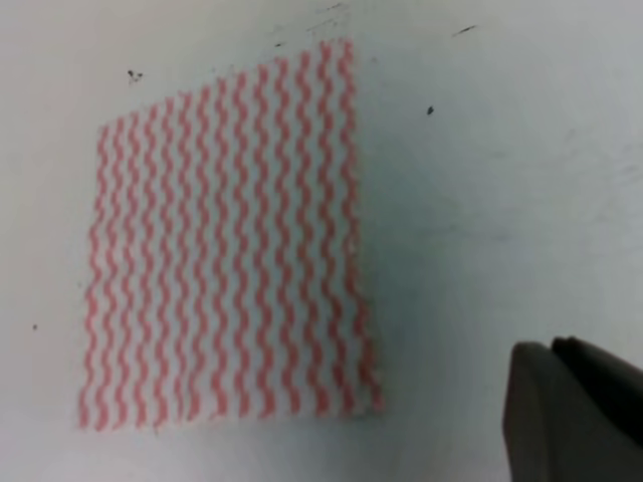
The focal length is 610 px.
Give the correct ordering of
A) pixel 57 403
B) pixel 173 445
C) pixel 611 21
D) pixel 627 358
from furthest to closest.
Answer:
pixel 57 403
pixel 173 445
pixel 611 21
pixel 627 358

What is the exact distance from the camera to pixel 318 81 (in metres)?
0.351

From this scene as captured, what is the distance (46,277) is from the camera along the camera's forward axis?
418 mm

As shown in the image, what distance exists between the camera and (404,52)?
0.330 metres

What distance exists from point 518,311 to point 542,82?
0.361 ft

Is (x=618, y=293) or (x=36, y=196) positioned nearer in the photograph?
(x=618, y=293)

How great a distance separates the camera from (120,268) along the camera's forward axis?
385 millimetres

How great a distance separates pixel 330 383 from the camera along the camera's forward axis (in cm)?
29.3

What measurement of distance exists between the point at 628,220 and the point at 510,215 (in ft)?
0.154

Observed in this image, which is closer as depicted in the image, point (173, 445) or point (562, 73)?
point (562, 73)

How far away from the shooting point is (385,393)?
0.924 ft

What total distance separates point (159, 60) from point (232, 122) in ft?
0.303

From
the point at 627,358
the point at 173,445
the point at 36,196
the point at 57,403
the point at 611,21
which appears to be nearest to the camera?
the point at 627,358

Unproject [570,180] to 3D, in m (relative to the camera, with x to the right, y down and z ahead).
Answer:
(0.114, -0.035, 0.270)

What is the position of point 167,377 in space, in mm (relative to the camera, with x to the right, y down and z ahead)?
(-80, 66, 343)

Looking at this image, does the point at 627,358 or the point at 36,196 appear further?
the point at 36,196

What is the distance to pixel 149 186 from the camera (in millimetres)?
393

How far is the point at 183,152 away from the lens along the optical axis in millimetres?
387

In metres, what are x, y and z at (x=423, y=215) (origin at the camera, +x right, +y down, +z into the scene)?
(0.055, -0.022, 0.298)

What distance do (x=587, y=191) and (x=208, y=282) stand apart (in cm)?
20.0

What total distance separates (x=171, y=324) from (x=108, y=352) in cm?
4.9

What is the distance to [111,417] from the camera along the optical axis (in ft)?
1.167

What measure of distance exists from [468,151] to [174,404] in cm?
20.4
